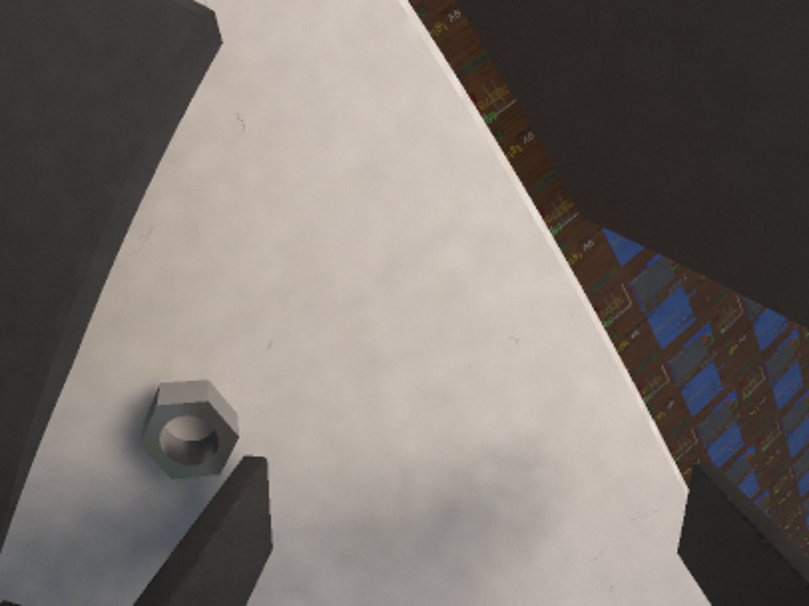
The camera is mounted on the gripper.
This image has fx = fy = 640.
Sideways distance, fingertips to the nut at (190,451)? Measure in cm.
left 5.5
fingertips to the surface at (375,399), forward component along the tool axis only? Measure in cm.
1.5
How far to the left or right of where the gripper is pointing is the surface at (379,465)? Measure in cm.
left 2.0
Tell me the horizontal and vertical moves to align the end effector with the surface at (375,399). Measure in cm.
left 2.1; up 1.8
